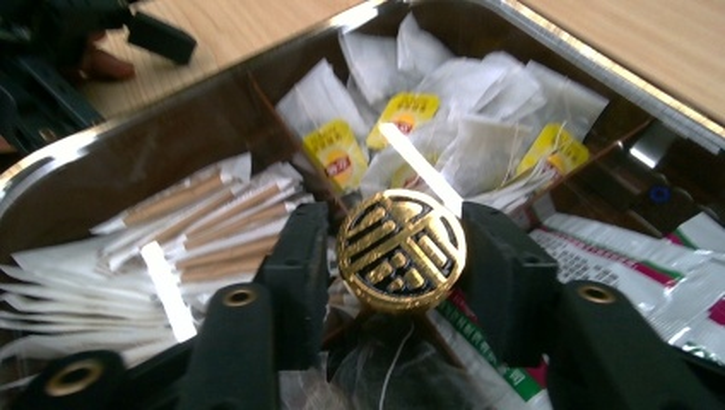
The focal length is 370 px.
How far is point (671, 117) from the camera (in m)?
0.140
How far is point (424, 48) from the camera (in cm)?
19.5
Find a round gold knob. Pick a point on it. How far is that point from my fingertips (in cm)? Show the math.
Where the fingertips would meet: at (391, 226), depth ≈ 11.2 cm
Round gold knob: at (402, 251), depth ≈ 8.8 cm
Forward = object depth - fingertip depth = 8.8 - 11.2 = -2.4 cm
Right of the fingertips ≈ 0.1 cm
Down from the fingertips ≈ 0.5 cm
Total distance = √(forward² + right² + down²) = √((-2.4)² + 0.1² + 0.5²) = 2.5 cm
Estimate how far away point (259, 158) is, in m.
0.188
